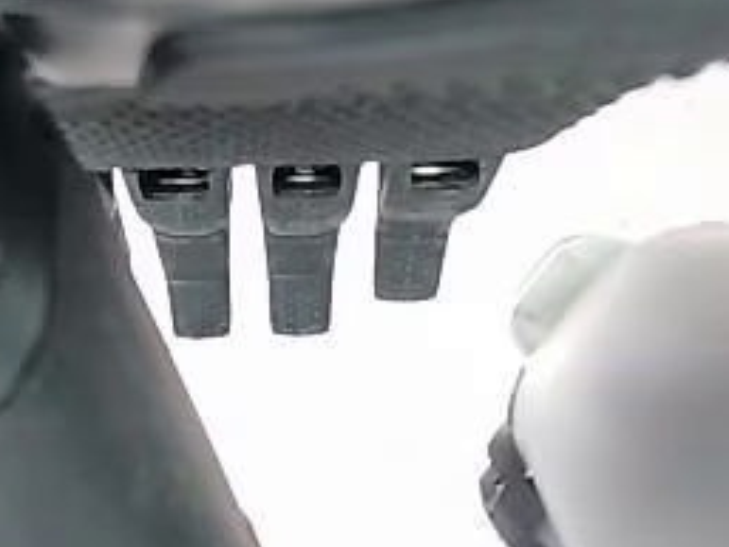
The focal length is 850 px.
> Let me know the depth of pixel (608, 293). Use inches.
About 6.9 in.
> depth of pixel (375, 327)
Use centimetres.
About 49.7 cm.
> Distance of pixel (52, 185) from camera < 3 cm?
No.
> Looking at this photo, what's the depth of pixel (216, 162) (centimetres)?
About 10.8 cm.
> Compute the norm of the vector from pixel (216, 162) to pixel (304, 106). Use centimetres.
About 1.7 cm.
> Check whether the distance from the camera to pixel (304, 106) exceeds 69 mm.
Yes.
